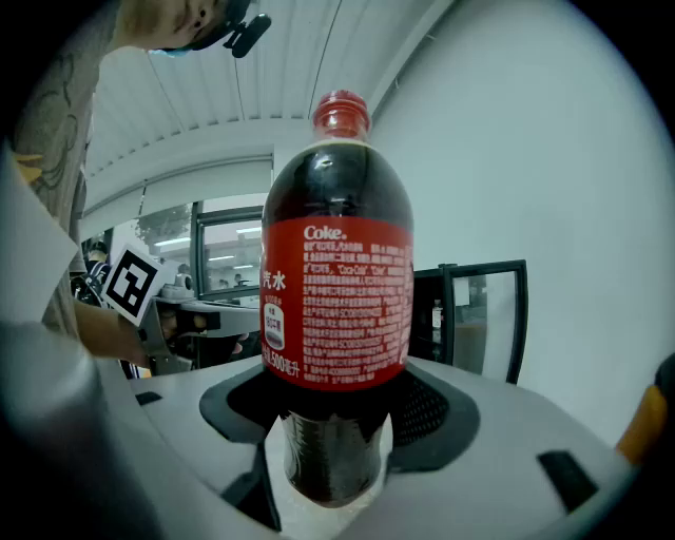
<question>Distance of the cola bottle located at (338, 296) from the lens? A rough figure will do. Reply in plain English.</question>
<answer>From the look of it, the cola bottle located at (338, 296) is 6 cm from the camera.</answer>
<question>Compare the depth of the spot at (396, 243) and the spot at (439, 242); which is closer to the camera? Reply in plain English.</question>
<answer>Comparing the spot at (396, 243) with the spot at (439, 242), the nearer to the camera is the spot at (396, 243).</answer>
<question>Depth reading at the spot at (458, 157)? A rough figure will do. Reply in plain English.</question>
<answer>The spot at (458, 157) is at a depth of 67 cm.</answer>
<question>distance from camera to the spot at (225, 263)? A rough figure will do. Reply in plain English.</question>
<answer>Measured from the camera, the spot at (225, 263) is 146 cm away.</answer>
